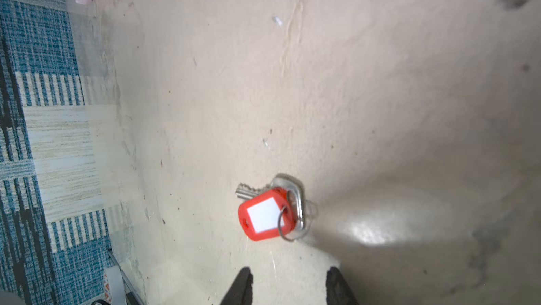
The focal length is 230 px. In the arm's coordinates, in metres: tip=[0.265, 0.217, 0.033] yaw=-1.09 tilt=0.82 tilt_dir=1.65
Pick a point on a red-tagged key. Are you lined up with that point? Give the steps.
Red-tagged key: pixel (266, 219)
Where the gripper would land if it went straight down: (312, 260)
Offset right in the image ~ -0.025 m
Offset up in the image ~ 0.012 m
Image right, in the arm's axes = (cos(yaw), sin(yaw)) = (cos(-1.09), sin(-1.09)) = (0.462, -0.887)
Image up, in the arm's axes = (-sin(yaw), cos(yaw)) = (0.887, 0.462)
Move = offset right * image right + offset up * image up = -0.025 * (0.462, -0.887) + 0.012 * (0.887, 0.462) = (-0.001, 0.028) m
Goal = tip + move = (0.265, 0.217) + (-0.001, 0.028) = (0.264, 0.245) m
Length of the move = sqrt((-0.001)**2 + 0.028**2) = 0.028 m
Lined up (within 0.02 m)? 0.028 >= 0.02, so no
